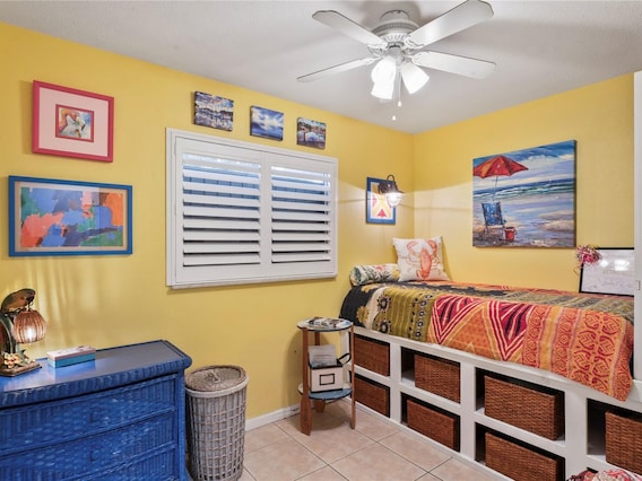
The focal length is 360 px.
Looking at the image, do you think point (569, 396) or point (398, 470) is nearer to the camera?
point (569, 396)

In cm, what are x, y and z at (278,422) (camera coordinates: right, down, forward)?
(-32, 139, 278)

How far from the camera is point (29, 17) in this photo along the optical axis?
1833mm

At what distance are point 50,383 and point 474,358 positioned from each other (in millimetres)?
2221

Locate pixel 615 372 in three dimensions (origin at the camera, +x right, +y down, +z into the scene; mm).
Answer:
(1339, 599, 1655)

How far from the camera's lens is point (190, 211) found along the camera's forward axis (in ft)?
7.96

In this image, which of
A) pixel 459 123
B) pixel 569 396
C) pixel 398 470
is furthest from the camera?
pixel 459 123

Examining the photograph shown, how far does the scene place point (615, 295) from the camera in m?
2.44

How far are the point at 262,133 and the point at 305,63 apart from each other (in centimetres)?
64

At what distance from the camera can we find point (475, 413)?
223 cm

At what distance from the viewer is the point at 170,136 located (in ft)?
7.72

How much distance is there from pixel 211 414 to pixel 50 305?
1.07m

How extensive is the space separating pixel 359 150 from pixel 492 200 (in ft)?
4.08

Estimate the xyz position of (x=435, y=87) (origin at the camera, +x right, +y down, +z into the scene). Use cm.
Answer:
(83, -111, 263)

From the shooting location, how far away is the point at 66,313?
203cm

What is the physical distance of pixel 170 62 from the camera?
230cm

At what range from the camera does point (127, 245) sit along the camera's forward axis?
221cm

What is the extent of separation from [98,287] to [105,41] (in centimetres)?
140

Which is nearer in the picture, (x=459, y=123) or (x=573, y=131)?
(x=573, y=131)

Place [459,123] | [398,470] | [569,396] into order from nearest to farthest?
[569,396] < [398,470] < [459,123]

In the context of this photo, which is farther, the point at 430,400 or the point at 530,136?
the point at 530,136

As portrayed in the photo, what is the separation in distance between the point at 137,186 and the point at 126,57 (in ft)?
2.58

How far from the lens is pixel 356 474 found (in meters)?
2.15
